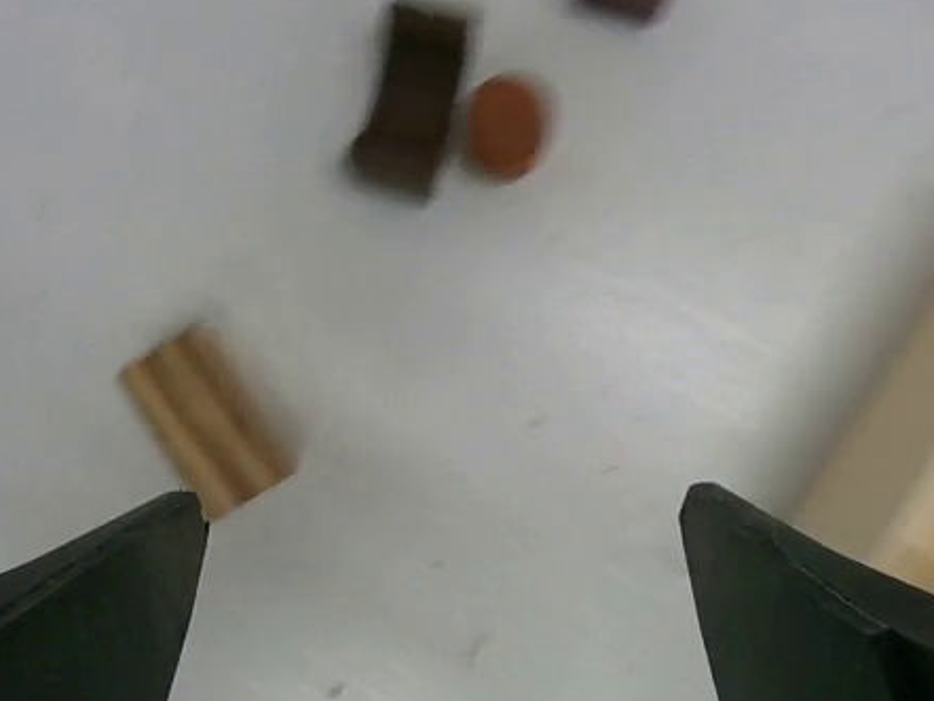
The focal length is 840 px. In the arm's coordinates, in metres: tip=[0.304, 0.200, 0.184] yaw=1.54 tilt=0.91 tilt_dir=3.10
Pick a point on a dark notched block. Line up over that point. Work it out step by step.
Dark notched block: at (398, 148)
Spot straight below the gripper: (454, 466)
Error right in the image: about -0.017 m
Error up in the image: about 0.108 m
Image right, in the arm's axes = (cos(yaw), sin(yaw)) = (cos(1.54), sin(1.54)) = (0.031, 1.000)
Image up, in the arm's axes = (-sin(yaw), cos(yaw)) = (-1.000, 0.031)
Move = error right * image right + error up * image up = -0.017 * (0.031, 1.000) + 0.108 * (-1.000, 0.031) = (-0.109, -0.014) m
Target = tip + move = (0.304, 0.200) + (-0.109, -0.014) = (0.195, 0.186) m
Distance to move = sqrt((-0.109)^2 + (-0.014)^2) = 0.110 m
Lined up to begin with (within 0.02 m)? 0.110 >= 0.02, so no
